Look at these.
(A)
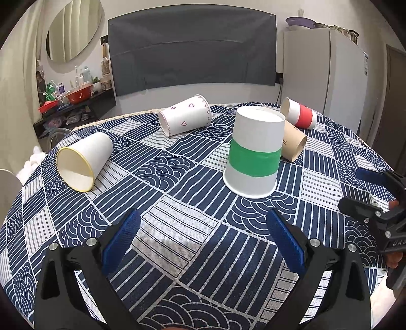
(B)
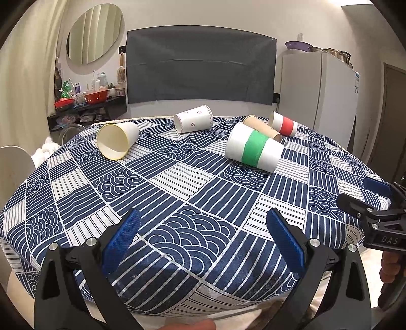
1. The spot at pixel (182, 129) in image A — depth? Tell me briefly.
I'd estimate 11.6 inches.
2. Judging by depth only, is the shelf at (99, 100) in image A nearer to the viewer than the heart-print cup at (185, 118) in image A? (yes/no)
no
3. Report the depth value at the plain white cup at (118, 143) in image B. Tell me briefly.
The camera is 11.0 inches from the plain white cup at (118, 143) in image B.
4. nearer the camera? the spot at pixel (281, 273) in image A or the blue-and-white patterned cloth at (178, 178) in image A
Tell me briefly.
The spot at pixel (281, 273) in image A is the nearer one.
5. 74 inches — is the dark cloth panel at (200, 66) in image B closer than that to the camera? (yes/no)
yes
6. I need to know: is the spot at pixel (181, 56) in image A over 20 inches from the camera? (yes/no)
yes
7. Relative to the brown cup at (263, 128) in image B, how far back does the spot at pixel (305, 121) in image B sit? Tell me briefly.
Depth difference is 20.9 inches.
